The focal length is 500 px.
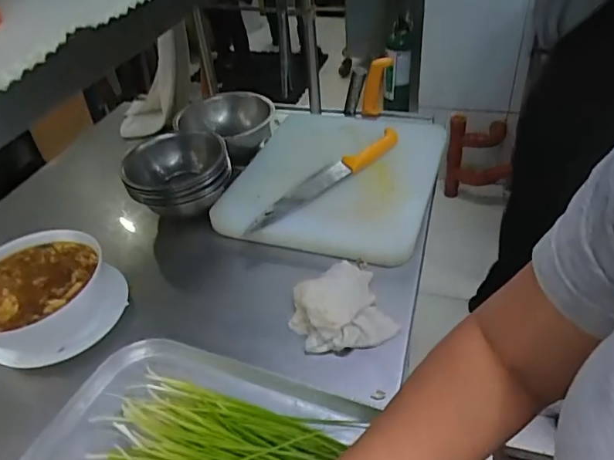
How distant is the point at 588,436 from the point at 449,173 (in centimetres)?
208.2

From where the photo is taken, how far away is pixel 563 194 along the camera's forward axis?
1250 millimetres

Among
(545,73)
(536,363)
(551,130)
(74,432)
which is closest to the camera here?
(536,363)

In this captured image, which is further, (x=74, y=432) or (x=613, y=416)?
(x=74, y=432)

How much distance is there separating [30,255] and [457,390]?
0.614 metres

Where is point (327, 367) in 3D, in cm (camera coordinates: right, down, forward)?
(2.5, 16.9, 61.1)

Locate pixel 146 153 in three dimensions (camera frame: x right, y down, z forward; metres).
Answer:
(-0.267, -0.128, 0.835)

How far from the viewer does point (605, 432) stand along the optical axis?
0.208 m

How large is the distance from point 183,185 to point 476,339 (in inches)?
21.31

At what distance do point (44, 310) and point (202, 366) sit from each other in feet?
0.694

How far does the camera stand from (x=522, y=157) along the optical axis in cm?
111.9

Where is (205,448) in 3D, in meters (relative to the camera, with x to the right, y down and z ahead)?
(-0.107, 0.228, 0.524)

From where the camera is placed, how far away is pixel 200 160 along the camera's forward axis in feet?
2.788

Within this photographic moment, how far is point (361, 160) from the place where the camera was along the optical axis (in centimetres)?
91.5

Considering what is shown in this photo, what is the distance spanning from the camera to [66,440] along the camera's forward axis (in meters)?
0.563

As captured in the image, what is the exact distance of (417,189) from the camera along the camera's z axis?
2.968ft

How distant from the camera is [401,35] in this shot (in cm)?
214.3

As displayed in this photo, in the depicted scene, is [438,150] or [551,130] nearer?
[438,150]

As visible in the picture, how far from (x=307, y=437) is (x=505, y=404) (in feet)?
0.755

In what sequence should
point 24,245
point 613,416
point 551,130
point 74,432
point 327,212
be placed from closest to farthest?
point 613,416 < point 74,432 < point 24,245 < point 327,212 < point 551,130

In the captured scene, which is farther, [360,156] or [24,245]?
[360,156]

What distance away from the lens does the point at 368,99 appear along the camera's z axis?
3.636 ft

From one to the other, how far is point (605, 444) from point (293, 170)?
2.650ft
